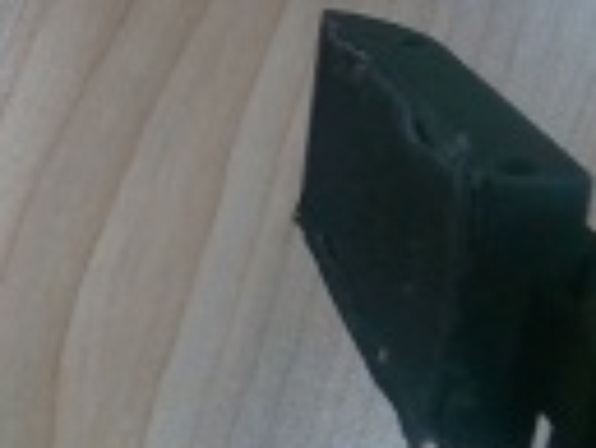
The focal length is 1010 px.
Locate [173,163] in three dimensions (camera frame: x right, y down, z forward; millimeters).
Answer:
(-23, -11, 186)

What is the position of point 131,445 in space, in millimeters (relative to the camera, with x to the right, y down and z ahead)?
(-30, 39, 182)

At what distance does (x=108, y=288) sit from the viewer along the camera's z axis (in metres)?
0.18

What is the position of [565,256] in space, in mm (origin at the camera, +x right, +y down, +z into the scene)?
(20, 2, 87)

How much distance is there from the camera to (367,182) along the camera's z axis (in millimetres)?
103

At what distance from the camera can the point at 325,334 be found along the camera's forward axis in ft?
0.63

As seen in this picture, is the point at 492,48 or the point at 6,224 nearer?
the point at 6,224

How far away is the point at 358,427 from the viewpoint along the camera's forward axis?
0.635ft

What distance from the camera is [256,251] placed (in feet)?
0.62

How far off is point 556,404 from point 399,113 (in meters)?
0.03

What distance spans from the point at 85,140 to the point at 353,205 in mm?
88

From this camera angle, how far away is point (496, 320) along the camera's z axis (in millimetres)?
88

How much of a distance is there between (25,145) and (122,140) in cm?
1.8

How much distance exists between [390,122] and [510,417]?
0.03 metres

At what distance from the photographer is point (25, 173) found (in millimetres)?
178

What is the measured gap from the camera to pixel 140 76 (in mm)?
185

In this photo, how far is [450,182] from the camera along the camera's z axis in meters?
0.09

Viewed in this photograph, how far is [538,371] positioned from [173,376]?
0.340ft

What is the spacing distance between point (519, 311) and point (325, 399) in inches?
4.24
